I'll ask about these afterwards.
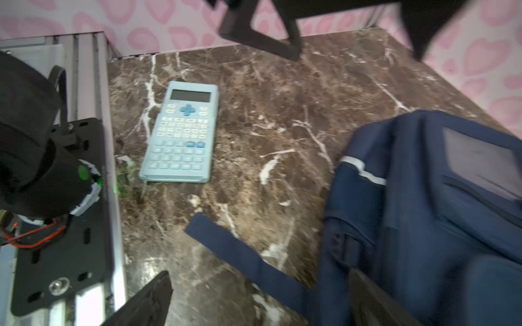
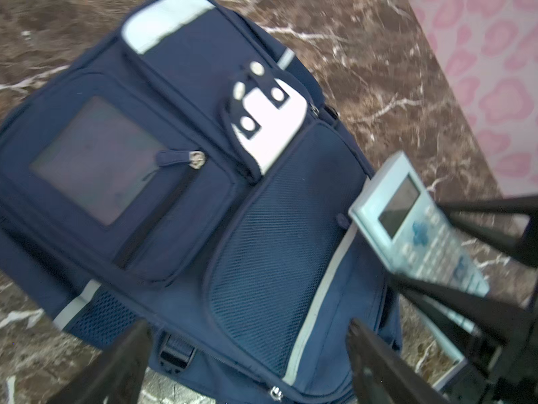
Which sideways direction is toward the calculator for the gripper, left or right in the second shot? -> right
